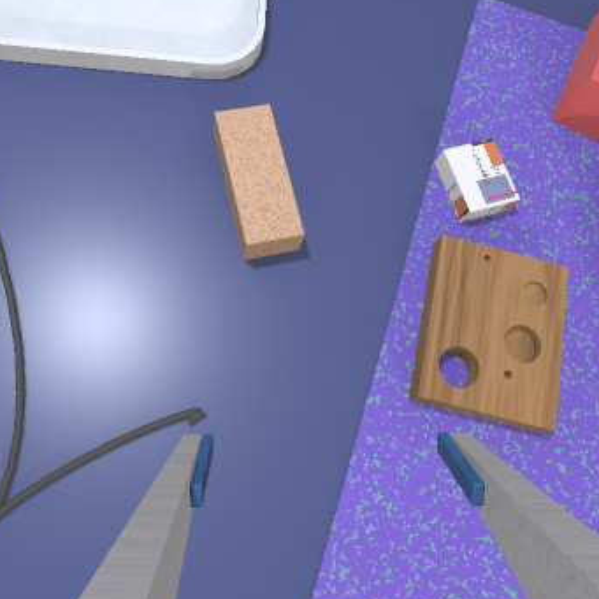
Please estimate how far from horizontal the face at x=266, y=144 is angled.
about 0°
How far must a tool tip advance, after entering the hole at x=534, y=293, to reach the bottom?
about 0.004 meters
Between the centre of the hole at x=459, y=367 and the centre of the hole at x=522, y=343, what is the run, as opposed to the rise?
about 0.047 meters
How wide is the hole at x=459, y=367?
about 0.026 meters
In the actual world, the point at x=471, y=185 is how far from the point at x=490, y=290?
about 0.076 meters
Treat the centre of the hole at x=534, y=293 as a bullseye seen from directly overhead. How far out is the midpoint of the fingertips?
about 0.214 meters
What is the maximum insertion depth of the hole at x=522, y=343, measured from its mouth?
about 0.009 meters
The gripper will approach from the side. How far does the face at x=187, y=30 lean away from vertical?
about 90°
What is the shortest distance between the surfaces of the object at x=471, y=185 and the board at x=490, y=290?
about 0.021 meters
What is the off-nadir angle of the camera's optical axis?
about 18°
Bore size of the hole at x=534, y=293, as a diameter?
about 0.017 meters
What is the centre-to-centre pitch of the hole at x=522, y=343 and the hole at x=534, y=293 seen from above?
about 0.037 meters
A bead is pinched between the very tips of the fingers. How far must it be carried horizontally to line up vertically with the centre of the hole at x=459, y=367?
about 0.141 meters
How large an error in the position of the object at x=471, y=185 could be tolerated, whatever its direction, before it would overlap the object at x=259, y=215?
about 0.116 meters
